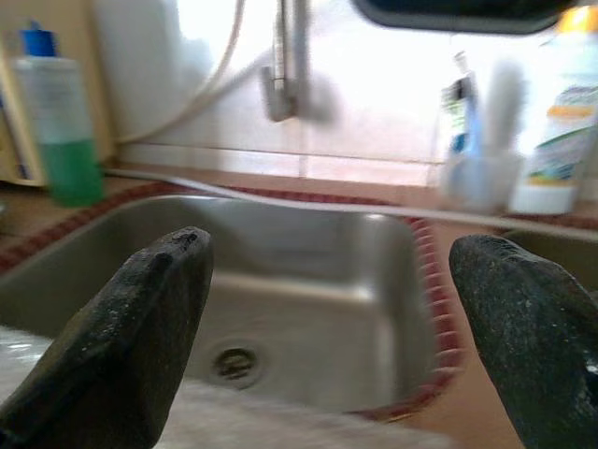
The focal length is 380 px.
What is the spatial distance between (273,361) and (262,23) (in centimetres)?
44.6

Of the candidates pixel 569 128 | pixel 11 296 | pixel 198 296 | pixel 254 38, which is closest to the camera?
pixel 198 296

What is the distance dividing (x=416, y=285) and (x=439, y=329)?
9.5 centimetres

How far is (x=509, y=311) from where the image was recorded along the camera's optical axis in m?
0.075

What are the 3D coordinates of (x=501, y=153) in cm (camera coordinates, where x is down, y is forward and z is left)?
(-7.8, 43.7, -24.0)

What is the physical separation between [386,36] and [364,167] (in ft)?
0.590

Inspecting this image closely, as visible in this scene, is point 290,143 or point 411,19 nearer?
point 411,19

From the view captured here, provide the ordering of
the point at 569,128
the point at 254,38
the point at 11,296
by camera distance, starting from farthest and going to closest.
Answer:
the point at 254,38 > the point at 569,128 > the point at 11,296

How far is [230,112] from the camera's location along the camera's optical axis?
569mm

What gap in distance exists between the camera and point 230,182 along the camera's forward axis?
563 millimetres

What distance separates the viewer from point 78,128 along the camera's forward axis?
441 millimetres

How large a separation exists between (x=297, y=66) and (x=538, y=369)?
51.3 centimetres

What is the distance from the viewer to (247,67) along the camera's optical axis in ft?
1.762

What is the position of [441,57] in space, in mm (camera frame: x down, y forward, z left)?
(-211, 485, -188)

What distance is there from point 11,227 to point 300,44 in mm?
415

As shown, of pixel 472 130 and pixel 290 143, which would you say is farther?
pixel 290 143

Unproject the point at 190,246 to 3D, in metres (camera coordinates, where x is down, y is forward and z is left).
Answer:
(0.006, 0.085, 0.024)

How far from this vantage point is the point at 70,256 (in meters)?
0.429

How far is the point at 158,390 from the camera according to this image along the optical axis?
0.068 meters

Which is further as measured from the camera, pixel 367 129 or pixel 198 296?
pixel 367 129

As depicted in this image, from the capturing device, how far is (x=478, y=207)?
44.3 centimetres

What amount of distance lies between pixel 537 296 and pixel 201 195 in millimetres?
506

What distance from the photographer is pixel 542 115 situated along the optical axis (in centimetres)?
42.1
